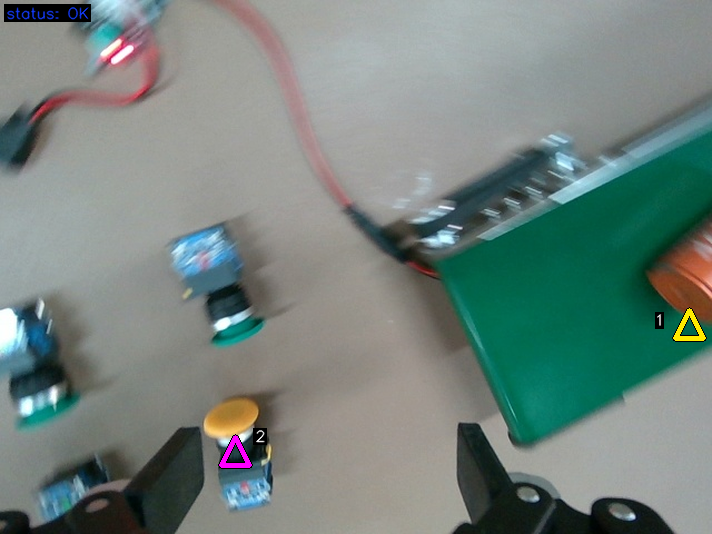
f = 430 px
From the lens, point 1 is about 284mm away.
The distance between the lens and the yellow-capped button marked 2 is 309mm.
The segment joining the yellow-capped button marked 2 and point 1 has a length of 324mm.
